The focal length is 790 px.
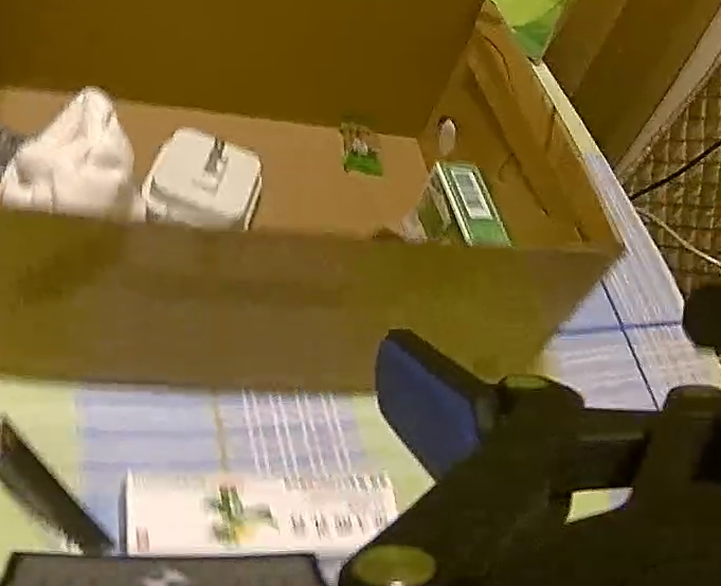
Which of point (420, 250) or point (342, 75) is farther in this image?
point (342, 75)

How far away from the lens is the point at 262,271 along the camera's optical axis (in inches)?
12.43

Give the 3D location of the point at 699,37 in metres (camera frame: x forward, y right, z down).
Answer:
(1.063, 0.524, -0.346)

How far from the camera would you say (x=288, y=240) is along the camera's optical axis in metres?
0.302

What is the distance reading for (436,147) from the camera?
55.1cm

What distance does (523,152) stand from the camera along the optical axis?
0.453m

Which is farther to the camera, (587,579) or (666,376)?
(666,376)

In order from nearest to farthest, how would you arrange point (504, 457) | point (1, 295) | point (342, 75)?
point (504, 457) < point (1, 295) < point (342, 75)

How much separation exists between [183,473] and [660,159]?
0.899 meters

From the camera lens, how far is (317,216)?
49.7cm

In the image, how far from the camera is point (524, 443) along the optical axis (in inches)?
3.64

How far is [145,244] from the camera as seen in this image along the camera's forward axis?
287 millimetres

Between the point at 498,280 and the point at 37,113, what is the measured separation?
30.1 centimetres

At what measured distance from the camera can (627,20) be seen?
0.980 meters

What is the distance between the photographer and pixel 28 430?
1.134 ft

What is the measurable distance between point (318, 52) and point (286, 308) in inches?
8.70

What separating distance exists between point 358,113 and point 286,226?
0.375 ft

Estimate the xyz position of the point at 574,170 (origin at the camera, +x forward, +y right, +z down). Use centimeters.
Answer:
(40.9, 11.6, -6.1)

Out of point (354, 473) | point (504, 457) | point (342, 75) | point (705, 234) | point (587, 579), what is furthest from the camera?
point (705, 234)

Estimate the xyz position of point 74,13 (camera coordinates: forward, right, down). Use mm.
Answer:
(424, -167, -165)

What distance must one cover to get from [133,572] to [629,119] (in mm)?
1220

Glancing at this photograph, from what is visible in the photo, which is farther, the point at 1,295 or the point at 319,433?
the point at 319,433

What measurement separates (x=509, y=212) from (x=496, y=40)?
0.353 ft
